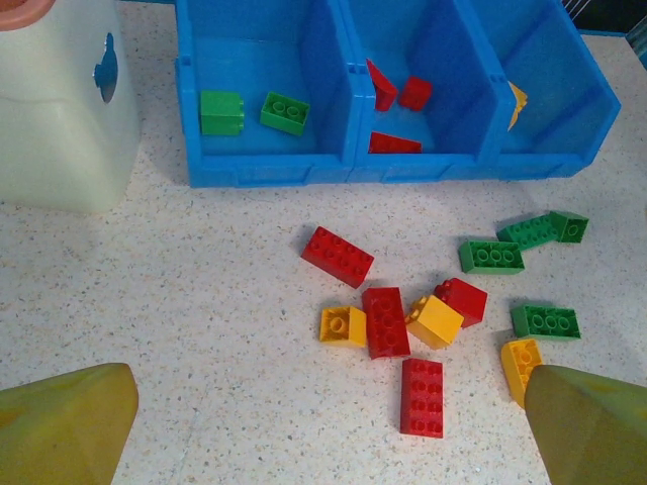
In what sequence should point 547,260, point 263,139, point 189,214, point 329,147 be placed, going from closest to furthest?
1. point 189,214
2. point 329,147
3. point 263,139
4. point 547,260

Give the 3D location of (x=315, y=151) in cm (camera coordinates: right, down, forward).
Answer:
(-0.8, -10.1, 44.0)

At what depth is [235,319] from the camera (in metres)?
0.350

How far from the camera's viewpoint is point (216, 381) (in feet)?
1.071

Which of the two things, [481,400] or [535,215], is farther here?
[535,215]

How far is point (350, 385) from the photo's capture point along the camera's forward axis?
13.80 inches

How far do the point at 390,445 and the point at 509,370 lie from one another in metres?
0.140

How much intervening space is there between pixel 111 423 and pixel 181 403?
0.840ft

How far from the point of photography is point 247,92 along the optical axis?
45.1 cm

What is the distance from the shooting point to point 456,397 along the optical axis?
1.209 ft

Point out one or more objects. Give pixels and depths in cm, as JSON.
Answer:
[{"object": "white box", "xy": [61, 101], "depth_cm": 23.5}, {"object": "tray", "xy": [274, 172], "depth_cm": 36.6}]

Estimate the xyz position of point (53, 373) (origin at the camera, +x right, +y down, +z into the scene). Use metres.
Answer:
(-0.209, 0.102, 0.301)

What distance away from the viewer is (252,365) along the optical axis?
338 millimetres

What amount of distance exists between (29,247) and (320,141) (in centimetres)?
29.0

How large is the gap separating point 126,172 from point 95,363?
0.563ft

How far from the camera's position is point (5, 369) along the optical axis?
0.295 meters

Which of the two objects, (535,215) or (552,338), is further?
(535,215)

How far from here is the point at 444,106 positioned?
0.468 m
